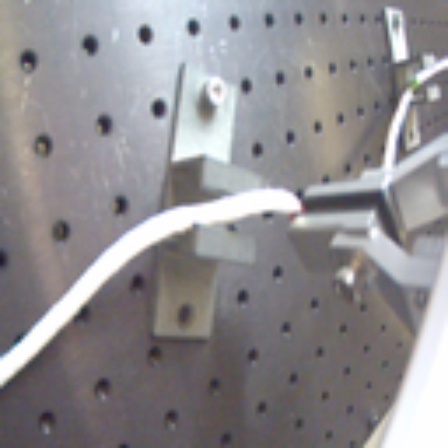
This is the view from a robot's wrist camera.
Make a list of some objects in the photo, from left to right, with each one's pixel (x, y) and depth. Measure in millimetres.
white cable: [162, 225], 116 mm
metal screw: [187, 313], 160 mm
metal bracket: [201, 169], 129 mm
metal screw: [215, 89], 157 mm

